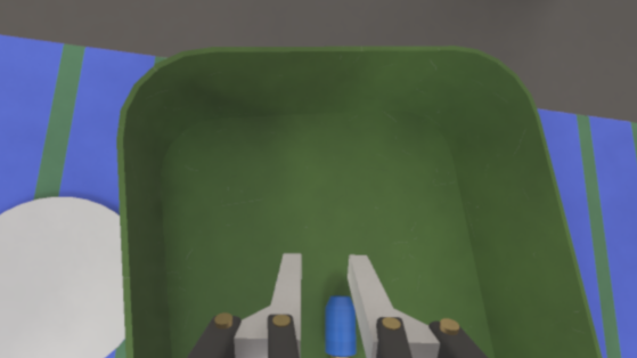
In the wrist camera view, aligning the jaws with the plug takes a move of 1.4 cm right and 7.1 cm down.
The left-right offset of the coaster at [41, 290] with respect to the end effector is 15.3 cm left.
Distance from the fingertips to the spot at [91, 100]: 18.7 cm.
